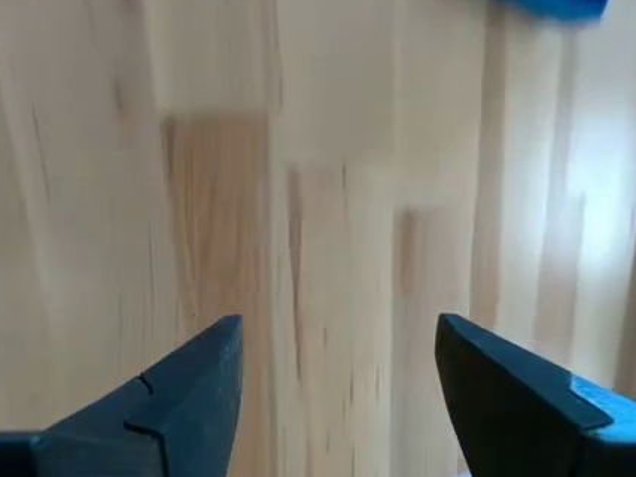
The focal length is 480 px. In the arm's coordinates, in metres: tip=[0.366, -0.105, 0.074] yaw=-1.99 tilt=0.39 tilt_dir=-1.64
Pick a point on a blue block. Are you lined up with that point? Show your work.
Blue block: pixel (553, 5)
Spot straight below the gripper: (248, 252)
Offset right in the image ≈ 0.117 m
Offset up in the image ≈ 0.094 m
Image right, in the arm's axes = (cos(yaw), sin(yaw)) = (cos(-1.99), sin(-1.99)) = (-0.407, -0.913)
Image up, in the arm's axes = (-sin(yaw), cos(yaw)) = (0.913, -0.407)
Move = offset right * image right + offset up * image up = 0.117 * (-0.407, -0.913) + 0.094 * (0.913, -0.407) = (0.038, -0.145) m
New position = tip + move = (0.366, -0.105) + (0.038, -0.145) = (0.404, -0.250) m
Length of the move = sqrt(0.038^2 + (-0.145)^2) = 0.150 m
Lined up (within 0.02 m)? 0.150 >= 0.02, so no
